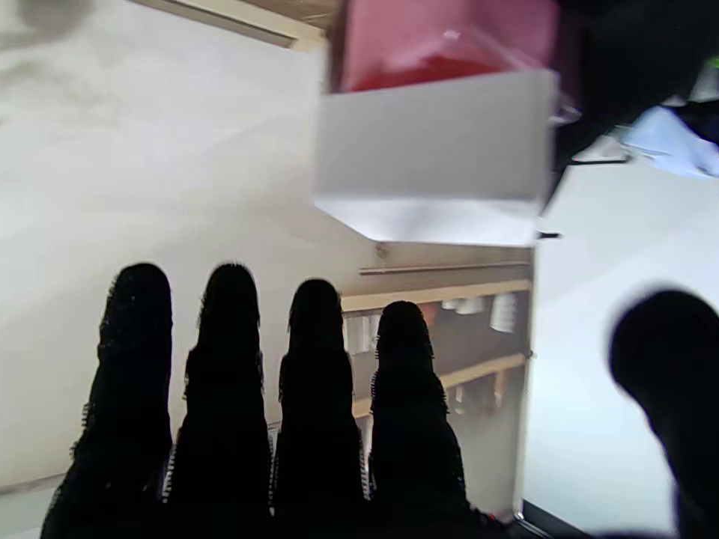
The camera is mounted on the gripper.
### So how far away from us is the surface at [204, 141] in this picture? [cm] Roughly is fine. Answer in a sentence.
The depth of the surface at [204, 141] is 59 centimeters.

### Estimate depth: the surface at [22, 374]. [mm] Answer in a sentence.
From where the picture was taken, the surface at [22, 374] is about 474 millimeters away.

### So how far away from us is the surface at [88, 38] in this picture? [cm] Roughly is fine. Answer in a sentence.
The estimated depth of the surface at [88, 38] from the camera is 49 centimeters.

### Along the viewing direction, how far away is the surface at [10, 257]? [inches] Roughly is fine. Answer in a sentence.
Seen from the camera, the surface at [10, 257] lies at a depth of 18 inches.

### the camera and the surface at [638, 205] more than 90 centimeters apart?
yes

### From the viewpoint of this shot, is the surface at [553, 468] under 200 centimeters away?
no

